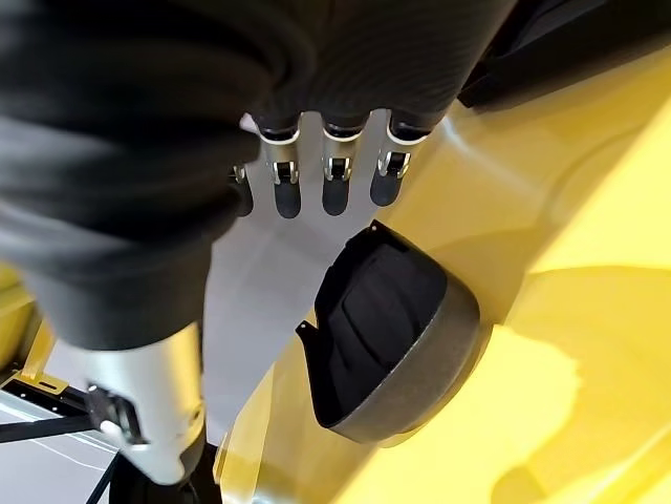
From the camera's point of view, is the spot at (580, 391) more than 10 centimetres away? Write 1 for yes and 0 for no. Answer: 1
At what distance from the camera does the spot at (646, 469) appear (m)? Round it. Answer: Roughly 0.13 metres
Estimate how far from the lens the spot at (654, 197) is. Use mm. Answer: Roughly 180 millimetres
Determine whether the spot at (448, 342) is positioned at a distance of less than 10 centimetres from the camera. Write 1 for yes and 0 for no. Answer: 0
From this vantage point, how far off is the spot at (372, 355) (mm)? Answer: Roughly 324 millimetres
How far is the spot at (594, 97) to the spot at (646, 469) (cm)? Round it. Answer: Roughly 25 centimetres
